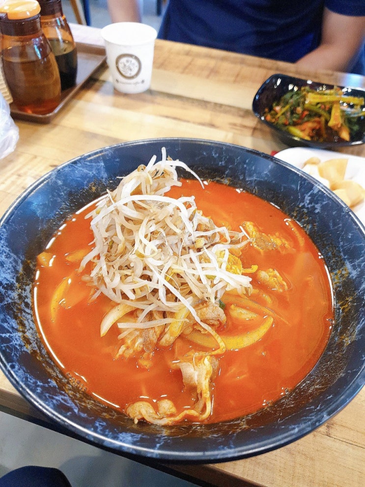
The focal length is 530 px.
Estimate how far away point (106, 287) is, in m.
0.391
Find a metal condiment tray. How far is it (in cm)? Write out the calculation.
Position in the image: (83, 73)
Edge pixels: (30, 121), (103, 47)
Span in pixels = sqrt((103 - 30)**2 + (121 - 47)**2) = 104 px
Physical span ~ 12.0 cm
Depth = focal length * physical span / span in pixels = 530 * 12.0 / 104 = 61.2 cm
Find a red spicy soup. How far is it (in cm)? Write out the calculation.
Position in the image: (238, 366)
Edge pixels: (39, 329), (331, 305)
Span in pixels = sqrt((331 - 39)**2 + (329 - 305)**2) = 293 px
Physical span ~ 21.4 cm
Depth = focal length * physical span / span in pixels = 530 * 21.4 / 293 = 38.7 cm
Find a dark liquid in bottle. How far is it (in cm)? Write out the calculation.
Position in the image: (65, 62)
Edge pixels: (58, 39), (70, 87)
Span in pixels = sqrt((70 - 58)**2 + (87 - 39)**2) = 49 px
Physical span ~ 5.2 cm
Depth = focal length * physical span / span in pixels = 530 * 5.2 / 49 = 56.2 cm
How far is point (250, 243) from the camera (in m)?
0.431
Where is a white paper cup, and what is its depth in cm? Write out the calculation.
Position in the image: (129, 55)
Edge pixels: (126, 22), (134, 92)
Span in pixels = sqrt((134 - 126)**2 + (92 - 22)**2) = 70 px
Physical span ~ 7.7 cm
Depth = focal length * physical span / span in pixels = 530 * 7.7 / 70 = 58.3 cm
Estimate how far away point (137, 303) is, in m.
0.385
